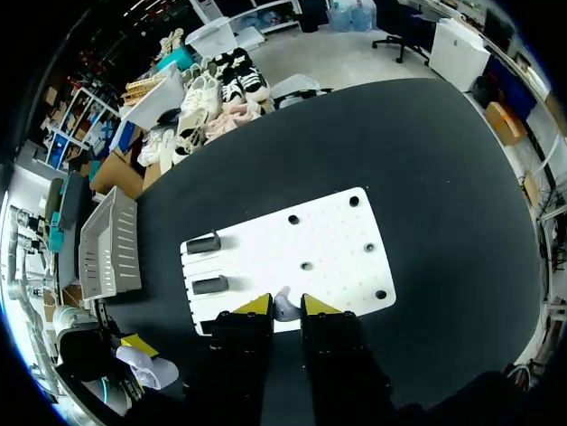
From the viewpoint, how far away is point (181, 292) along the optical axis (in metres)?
0.277

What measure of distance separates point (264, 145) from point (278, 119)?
0.058 metres

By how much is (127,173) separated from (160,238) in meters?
1.232

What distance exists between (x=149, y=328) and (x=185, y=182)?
329 mm

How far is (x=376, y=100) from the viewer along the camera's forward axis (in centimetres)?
27.1

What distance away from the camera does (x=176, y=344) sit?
0.833 feet

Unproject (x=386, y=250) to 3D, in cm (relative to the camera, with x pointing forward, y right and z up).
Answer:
(21.1, 13.0, -4.6)

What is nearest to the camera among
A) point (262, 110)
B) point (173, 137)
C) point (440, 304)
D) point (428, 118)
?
point (440, 304)

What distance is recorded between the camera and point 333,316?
0.265 ft

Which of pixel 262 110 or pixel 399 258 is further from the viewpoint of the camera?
pixel 262 110

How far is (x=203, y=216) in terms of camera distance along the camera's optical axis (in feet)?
0.984

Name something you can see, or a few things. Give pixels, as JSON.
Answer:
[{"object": "earbud", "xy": [283, 302]}]

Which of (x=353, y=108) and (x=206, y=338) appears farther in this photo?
(x=353, y=108)

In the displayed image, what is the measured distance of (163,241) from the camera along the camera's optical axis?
1.036 ft

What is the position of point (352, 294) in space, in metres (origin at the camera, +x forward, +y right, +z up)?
(0.204, 0.083, -0.097)

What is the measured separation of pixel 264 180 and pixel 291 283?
153 millimetres

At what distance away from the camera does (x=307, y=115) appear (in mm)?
298

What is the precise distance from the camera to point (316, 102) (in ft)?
0.989
